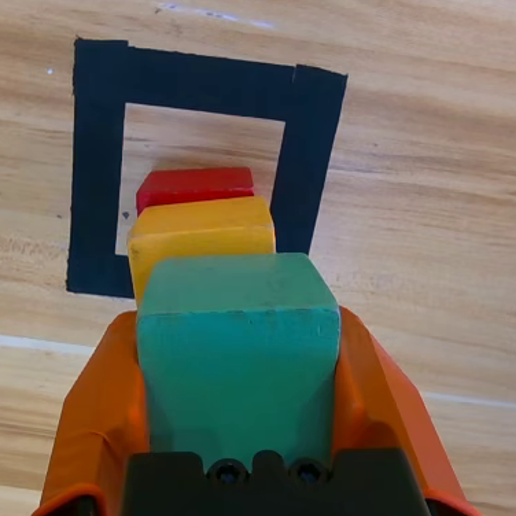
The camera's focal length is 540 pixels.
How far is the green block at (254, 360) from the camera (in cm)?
11.4
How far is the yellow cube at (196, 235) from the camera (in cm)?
15.4
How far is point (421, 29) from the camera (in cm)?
19.3
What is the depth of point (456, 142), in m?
0.208
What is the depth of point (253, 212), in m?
0.154
